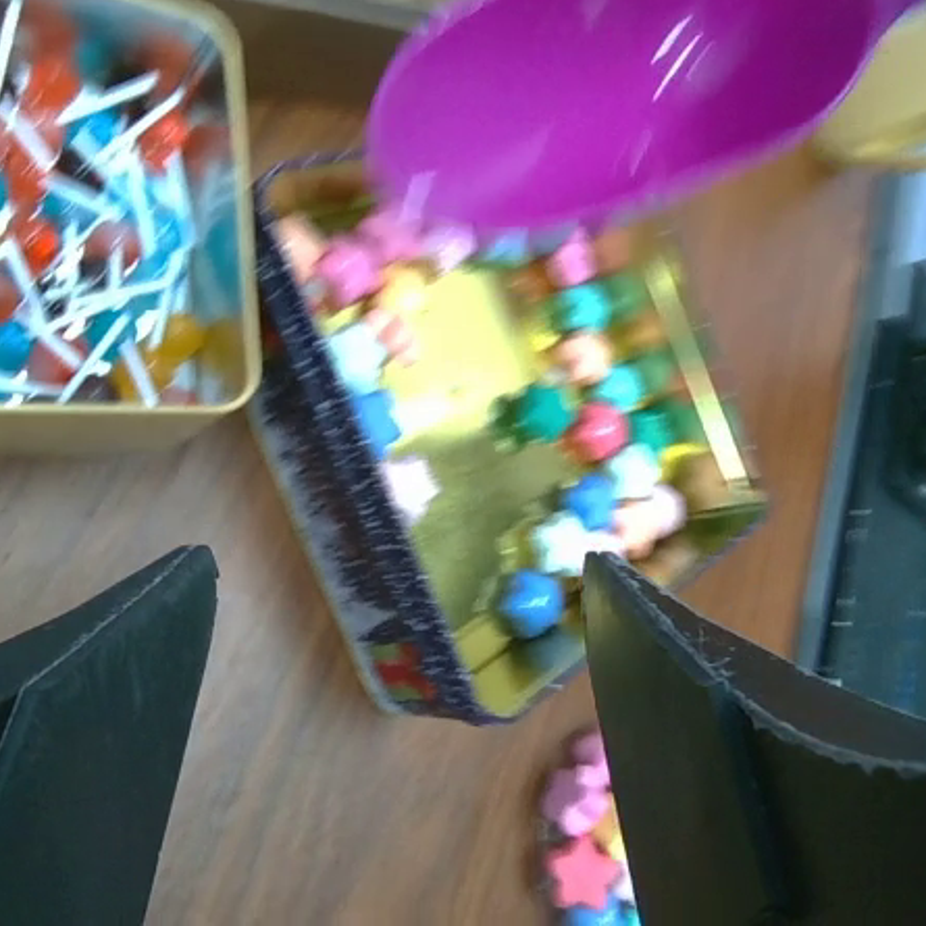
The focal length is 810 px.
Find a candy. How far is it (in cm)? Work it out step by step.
Position in the image: (596, 429)
Edges: (576, 453), (616, 413)
Apparent span = √((616 - 576)² + (453 - 413)²) = 57 px
Actual span ≈ 2.3 cm
Distance from the camera = focal length × actual span / apparent span = 810 × 2.3 / 57 = 32.7 cm
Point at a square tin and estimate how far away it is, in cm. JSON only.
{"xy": [336, 500], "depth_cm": 23.8}
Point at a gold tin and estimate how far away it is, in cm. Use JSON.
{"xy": [238, 177], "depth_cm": 21.9}
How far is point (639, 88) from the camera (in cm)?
20.2
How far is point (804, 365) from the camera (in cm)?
47.3
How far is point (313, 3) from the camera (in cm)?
24.5
